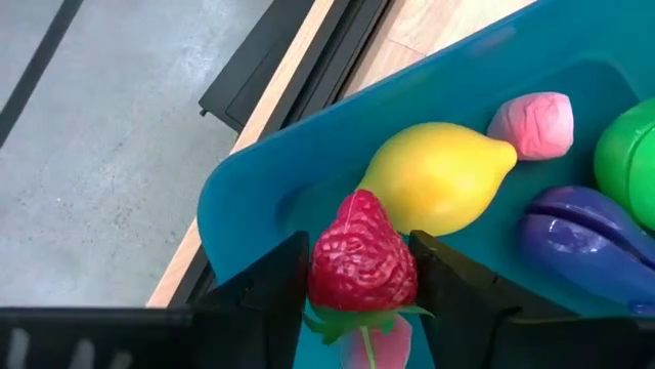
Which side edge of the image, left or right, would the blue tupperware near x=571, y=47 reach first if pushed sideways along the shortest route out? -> right
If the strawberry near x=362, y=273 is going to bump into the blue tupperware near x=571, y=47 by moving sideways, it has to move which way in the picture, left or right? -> right
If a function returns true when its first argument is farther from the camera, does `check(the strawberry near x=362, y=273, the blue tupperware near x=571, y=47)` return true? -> no
